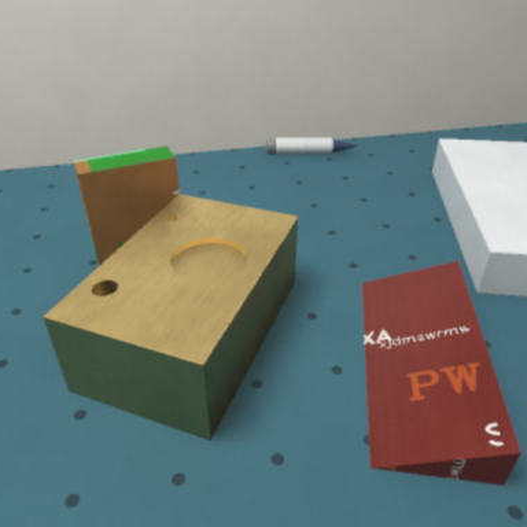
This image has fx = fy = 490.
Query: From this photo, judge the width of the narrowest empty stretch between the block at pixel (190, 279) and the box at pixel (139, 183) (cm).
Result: 0.4
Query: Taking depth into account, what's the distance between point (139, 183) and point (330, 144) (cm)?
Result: 23.1
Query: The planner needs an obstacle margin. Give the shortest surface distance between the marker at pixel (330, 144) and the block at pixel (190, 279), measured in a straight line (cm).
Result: 18.1
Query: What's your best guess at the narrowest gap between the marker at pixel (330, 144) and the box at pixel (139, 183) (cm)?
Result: 16.4
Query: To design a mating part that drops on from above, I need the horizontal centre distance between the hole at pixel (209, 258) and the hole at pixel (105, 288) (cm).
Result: 5.2
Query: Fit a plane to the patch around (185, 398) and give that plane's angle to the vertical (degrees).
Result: 0
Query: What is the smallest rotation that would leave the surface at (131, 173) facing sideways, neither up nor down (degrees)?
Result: 0
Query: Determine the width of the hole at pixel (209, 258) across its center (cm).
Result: 3.9
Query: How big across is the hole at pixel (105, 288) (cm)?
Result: 1.2
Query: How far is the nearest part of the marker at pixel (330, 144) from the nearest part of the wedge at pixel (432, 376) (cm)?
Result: 19.9
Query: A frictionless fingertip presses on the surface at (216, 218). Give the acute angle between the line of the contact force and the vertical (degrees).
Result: 0
